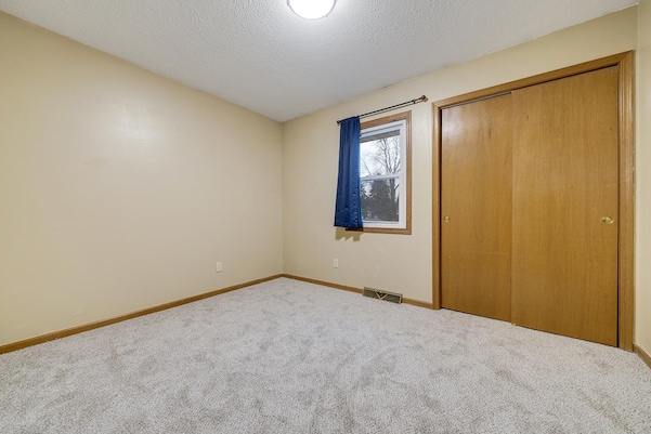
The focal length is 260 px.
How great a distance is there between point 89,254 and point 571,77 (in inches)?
164

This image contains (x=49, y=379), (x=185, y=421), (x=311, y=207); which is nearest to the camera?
(x=185, y=421)

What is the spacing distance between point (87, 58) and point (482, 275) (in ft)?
13.1

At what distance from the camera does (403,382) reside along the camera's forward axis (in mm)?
1516

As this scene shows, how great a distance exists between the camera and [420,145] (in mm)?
2747

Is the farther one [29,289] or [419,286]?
[419,286]

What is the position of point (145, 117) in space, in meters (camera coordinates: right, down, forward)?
(-1.79, -0.99, 2.55)

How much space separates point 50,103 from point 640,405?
13.7ft

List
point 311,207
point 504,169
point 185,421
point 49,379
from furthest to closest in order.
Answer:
1. point 311,207
2. point 504,169
3. point 49,379
4. point 185,421

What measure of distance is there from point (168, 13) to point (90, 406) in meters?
2.45

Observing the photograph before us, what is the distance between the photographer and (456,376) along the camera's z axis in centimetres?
158

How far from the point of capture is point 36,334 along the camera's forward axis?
6.35ft

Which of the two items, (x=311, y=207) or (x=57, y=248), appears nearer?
(x=57, y=248)

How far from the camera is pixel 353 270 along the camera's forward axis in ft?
10.8

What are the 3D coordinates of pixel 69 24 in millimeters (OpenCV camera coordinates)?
(-1915, -1444, 1901)

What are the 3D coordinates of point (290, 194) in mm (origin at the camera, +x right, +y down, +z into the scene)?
(-530, -348, 3957)

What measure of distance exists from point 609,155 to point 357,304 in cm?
238

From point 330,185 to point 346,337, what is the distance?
78.0 inches

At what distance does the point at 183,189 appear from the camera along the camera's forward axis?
2862mm

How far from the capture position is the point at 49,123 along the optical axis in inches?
78.3

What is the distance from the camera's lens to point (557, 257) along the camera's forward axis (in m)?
2.12

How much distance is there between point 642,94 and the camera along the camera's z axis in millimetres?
1749

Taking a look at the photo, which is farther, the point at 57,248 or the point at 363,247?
the point at 363,247
